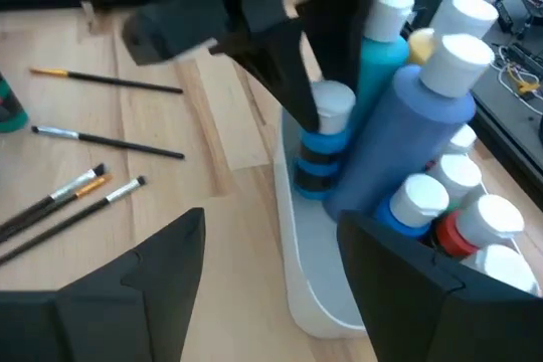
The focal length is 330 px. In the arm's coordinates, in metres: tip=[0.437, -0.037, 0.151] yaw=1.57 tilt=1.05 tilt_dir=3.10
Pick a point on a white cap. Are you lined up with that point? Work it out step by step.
White cap: pixel (453, 69)
Going straight down, the gripper lands at: (242, 349)
Error right in the image ~ 0.095 m
Error up in the image ~ 0.095 m
Image right, in the arm's axes = (cos(yaw), sin(yaw)) = (cos(1.57), sin(1.57)) = (0.001, 1.000)
Image up, in the arm's axes = (-sin(yaw), cos(yaw)) = (-1.000, 0.001)
Move = error right * image right + error up * image up = 0.095 * (0.001, 1.000) + 0.095 * (-1.000, 0.001) = (-0.095, 0.095) m
Target = tip + move = (0.437, -0.037) + (-0.095, 0.095) = (0.342, 0.058) m
Length of the move = sqrt((-0.095)**2 + 0.095**2) = 0.134 m
Lined up (within 0.02 m)? 0.134 >= 0.02, so no
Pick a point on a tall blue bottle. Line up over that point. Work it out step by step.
Tall blue bottle: pixel (425, 109)
Going straight down, the gripper lands at: (242, 349)
Error right in the image ~ 0.090 m
Error up in the image ~ 0.091 m
Image right, in the arm's axes = (cos(yaw), sin(yaw)) = (cos(1.57), sin(1.57)) = (0.001, 1.000)
Image up, in the arm's axes = (-sin(yaw), cos(yaw)) = (-1.000, 0.001)
Move = error right * image right + error up * image up = 0.090 * (0.001, 1.000) + 0.091 * (-1.000, 0.001) = (-0.091, 0.090) m
Target = tip + move = (0.437, -0.037) + (-0.091, 0.090) = (0.346, 0.053) m
Length of the move = sqrt((-0.091)**2 + 0.090**2) = 0.128 m
Lined up before moving (within 0.02 m)? 0.128 >= 0.02, so no
